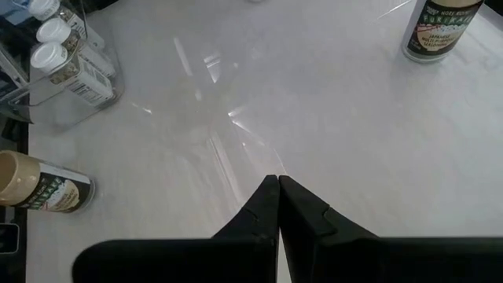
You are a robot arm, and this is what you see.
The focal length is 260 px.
If the image were rotated a full 360 degrees, which side would the white-topped jar at (55, 31) be on, right or left? Answer: Left
Suppose the picture is rotated 360 degrees. Which side of the gripper would the white-topped jar at (55, 31) then be on, left or right? Answer: Left
